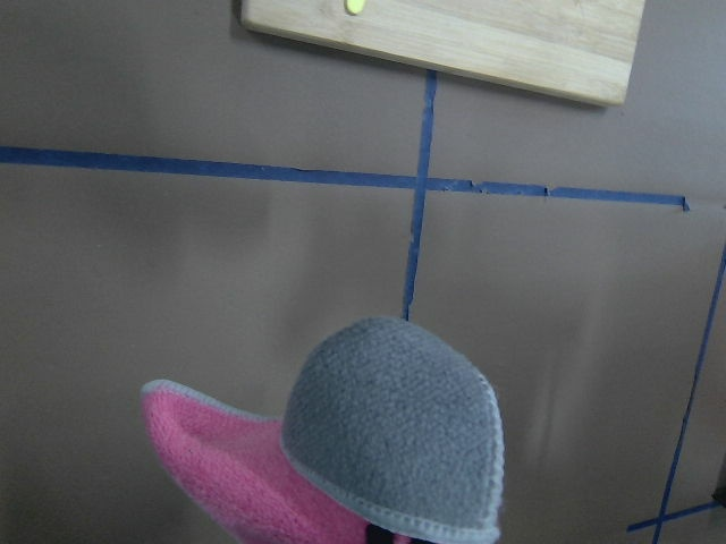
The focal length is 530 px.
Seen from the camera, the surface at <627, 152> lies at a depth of 19.6 in.
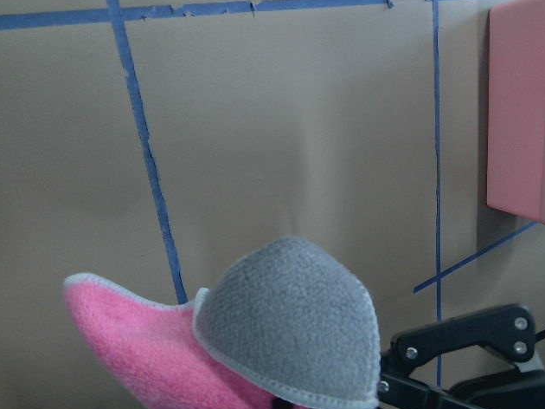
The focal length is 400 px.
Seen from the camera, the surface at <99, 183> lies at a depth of 13.4 in.
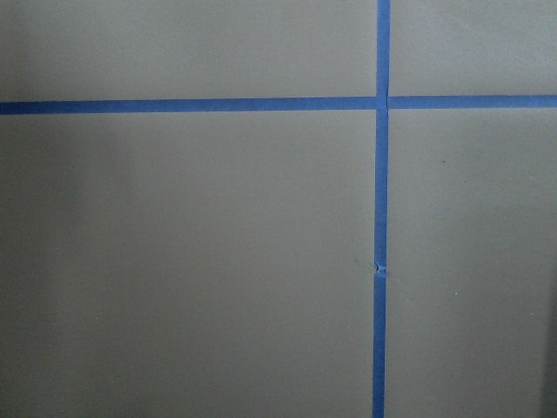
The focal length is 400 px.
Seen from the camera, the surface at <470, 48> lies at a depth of 12.3 in.
